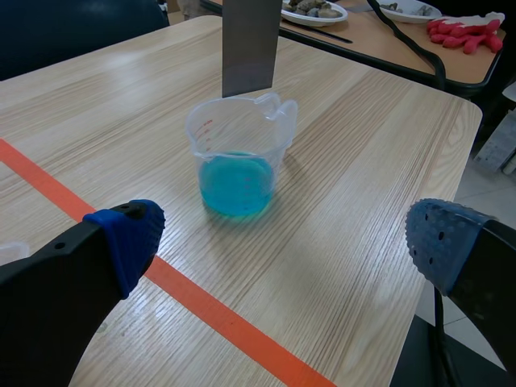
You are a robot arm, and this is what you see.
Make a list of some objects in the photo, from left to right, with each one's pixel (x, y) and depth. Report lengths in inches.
- dark blue chair: [35, 35], 19.7 in
- clear plastic measuring cup: [239, 145], 13.4 in
- white plate: [294, 18], 26.9 in
- red glove: [472, 31], 26.7 in

